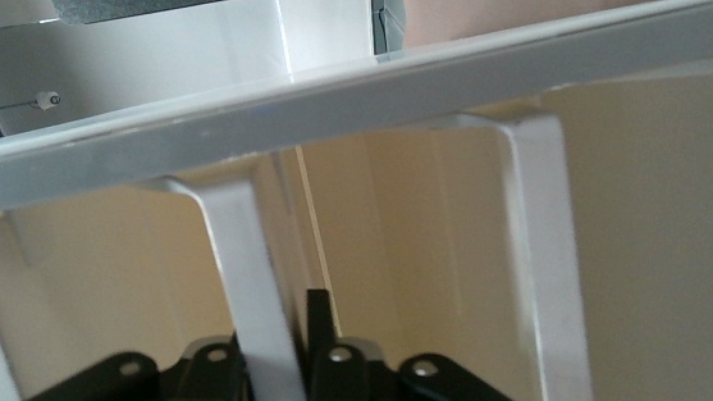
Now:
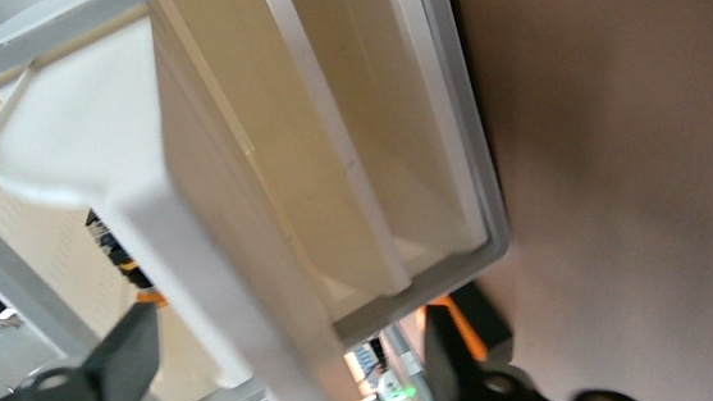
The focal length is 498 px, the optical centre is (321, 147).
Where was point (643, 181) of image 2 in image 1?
out of view
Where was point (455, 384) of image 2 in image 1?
on the gripper
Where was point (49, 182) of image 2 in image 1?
moved
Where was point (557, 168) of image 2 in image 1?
out of view
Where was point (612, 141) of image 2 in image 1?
out of view
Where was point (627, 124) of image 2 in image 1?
out of view
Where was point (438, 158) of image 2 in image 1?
out of view
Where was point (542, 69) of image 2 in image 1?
out of view
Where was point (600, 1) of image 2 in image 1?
out of view
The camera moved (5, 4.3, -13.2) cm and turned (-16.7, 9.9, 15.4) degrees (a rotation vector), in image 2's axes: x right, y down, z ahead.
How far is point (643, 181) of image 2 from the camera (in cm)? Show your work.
In image 1: out of view, so can't triangulate
Estimated depth ≈ 20.6 cm
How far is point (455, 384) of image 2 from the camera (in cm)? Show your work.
In image 1: it moves with the camera, so can't triangulate
Estimated depth ≈ 10.8 cm
